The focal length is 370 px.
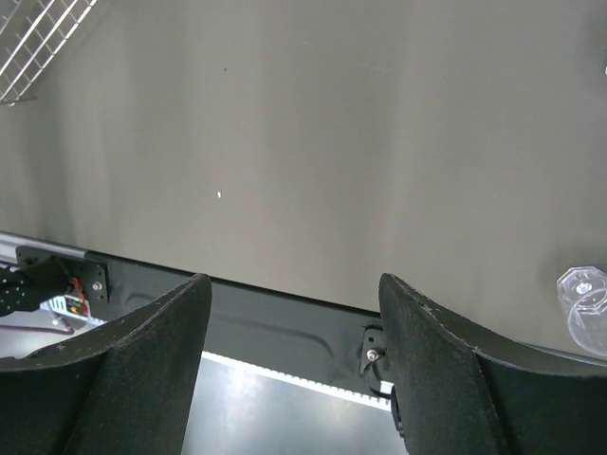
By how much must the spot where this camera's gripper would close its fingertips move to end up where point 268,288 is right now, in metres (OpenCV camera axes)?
(-0.042, 0.056, 0.342)

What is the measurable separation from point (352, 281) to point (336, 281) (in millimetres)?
20

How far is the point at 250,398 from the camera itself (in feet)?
1.806

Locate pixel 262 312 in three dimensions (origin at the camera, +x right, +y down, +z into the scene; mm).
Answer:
(-56, 110, 502)

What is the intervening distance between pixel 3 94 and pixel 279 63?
0.435 meters

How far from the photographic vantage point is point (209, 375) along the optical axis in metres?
0.566

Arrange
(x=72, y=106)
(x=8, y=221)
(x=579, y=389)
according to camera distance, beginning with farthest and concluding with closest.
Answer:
(x=8, y=221)
(x=72, y=106)
(x=579, y=389)

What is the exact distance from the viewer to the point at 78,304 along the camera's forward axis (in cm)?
62.1

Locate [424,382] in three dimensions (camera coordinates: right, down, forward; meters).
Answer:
(0.031, 0.039, 0.095)

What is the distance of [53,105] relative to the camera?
527 mm

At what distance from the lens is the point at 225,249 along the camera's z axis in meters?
0.497

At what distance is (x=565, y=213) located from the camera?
1.163 feet

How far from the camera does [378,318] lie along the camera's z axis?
1.481 feet

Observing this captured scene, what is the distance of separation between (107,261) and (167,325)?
0.545 m

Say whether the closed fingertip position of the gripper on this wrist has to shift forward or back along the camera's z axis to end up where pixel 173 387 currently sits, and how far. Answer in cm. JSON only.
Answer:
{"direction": "back", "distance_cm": 4.6}

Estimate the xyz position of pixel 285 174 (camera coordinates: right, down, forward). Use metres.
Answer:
(-0.022, -0.066, 0.439)

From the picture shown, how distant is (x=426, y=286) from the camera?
1.377 feet

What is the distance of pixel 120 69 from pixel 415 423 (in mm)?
526

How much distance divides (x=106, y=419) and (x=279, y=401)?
0.511 m

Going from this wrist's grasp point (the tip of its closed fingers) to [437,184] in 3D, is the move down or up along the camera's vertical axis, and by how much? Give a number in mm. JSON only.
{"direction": "up", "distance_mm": 68}

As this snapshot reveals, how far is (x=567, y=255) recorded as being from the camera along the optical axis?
14.31 inches

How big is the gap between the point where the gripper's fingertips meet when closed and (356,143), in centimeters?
28.5

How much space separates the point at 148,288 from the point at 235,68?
13.50 inches

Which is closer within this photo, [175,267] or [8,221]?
[175,267]

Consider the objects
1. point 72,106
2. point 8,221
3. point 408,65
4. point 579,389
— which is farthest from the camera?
point 8,221

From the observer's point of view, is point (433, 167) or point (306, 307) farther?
point (306, 307)
